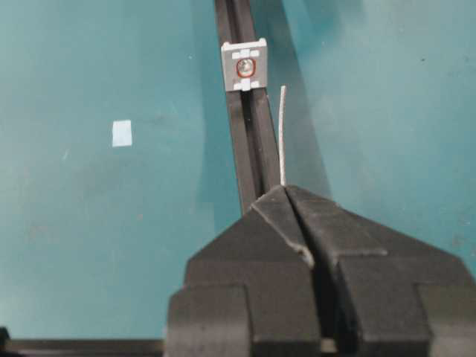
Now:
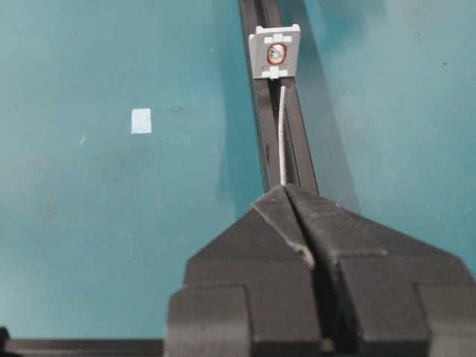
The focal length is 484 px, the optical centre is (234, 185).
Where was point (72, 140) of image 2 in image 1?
[55, 156]
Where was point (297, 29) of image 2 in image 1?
[263, 44]
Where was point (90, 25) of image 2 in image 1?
[70, 37]
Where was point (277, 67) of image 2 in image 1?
[247, 79]
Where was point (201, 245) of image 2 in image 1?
[181, 256]
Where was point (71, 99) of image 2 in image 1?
[53, 114]
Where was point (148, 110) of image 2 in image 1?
[129, 122]
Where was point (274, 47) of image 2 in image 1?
[243, 61]
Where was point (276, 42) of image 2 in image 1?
[244, 57]
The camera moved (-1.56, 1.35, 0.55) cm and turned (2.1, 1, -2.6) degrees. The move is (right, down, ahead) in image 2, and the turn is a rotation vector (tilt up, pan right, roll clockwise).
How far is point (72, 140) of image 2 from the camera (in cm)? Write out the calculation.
Same point in image 1: (55, 156)
Lens distortion: small
With the camera's turn undone = (55, 156) rotated by (-2.1, -1, 2.6) degrees = (47, 165)
Disparity in x = 47 - 72 = -25 px
Pixels from centre = 47 - 234 = -187 px
Depth = (focal length * move right - pixels from centre * move ahead) / disparity = (484 * (-1.56) - (-187) * 0.55) / (-25) = (-755.04 - (-102.85)) / (-25) = -652.19 / (-25) = 26.1 cm
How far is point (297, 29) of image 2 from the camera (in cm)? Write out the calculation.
Same point in image 1: (263, 44)
Lens distortion: small
With the camera's turn undone = (263, 44) rotated by (-2.1, -1, 2.6) degrees = (260, 64)
Disparity in x = 260 - 297 = -37 px
Pixels from centre = 260 - 234 = 26 px
Depth = (focal length * move right - pixels from centre * move ahead) / disparity = (484 * (-1.56) - 26 * 0.55) / (-37) = (-755.04 - 14.3) / (-37) = -769.34 / (-37) = 20.8 cm
